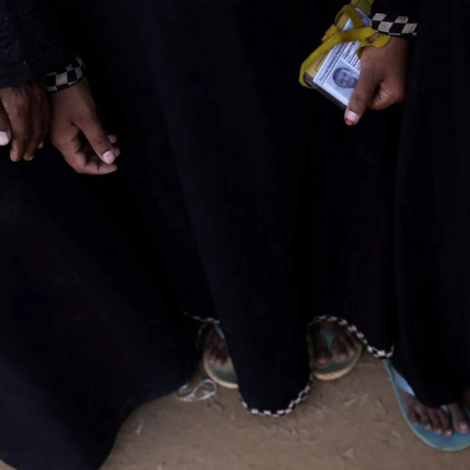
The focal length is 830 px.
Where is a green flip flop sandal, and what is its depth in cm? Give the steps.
Pixel: (223, 370)
Endpoints: (210, 325), (227, 388)
Span in pixels = sqrt((227 - 210)^2 + (388 - 325)^2) = 65 px
True span: about 12.4 cm
Depth = focal length * true span / span in pixels = 830 * 12.4 / 65 = 158.3 cm
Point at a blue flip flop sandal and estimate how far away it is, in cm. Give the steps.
Pixel: (422, 431)
Endpoints: (382, 362), (465, 448)
Span in pixels = sqrt((465 - 382)^2 + (448 - 362)^2) = 120 px
True span: about 21.0 cm
Depth = focal length * true span / span in pixels = 830 * 21.0 / 120 = 145.2 cm
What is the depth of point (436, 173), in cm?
117.3
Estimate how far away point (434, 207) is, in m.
1.22
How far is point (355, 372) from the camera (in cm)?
158.6
